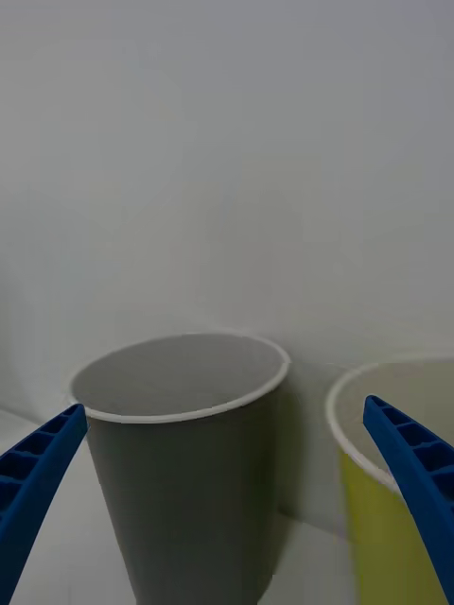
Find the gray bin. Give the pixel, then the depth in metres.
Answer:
[180, 473], 0.275 metres

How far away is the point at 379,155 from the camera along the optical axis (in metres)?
0.312

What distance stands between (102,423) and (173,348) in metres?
0.173

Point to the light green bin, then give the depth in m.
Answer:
(377, 509), 0.194 m

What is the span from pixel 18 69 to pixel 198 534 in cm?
63.4

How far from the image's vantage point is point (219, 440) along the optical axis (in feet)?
0.895

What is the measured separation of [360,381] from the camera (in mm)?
299

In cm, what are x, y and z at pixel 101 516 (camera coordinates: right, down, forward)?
(-16.1, 27.8, 47.8)

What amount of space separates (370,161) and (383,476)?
0.827 feet

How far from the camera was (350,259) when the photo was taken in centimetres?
34.1

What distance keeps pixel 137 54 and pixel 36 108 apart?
0.666 feet

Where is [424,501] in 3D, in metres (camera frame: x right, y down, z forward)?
(0.054, 0.054, 0.100)

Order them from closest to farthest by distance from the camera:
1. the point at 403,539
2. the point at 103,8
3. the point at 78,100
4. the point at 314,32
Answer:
1. the point at 403,539
2. the point at 314,32
3. the point at 103,8
4. the point at 78,100

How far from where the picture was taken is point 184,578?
0.314 metres

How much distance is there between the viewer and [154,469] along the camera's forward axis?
27.5 centimetres

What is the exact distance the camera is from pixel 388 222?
0.318m

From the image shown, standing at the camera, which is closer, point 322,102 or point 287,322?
point 322,102

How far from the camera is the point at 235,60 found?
1.181ft

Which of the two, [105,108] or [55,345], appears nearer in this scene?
[105,108]
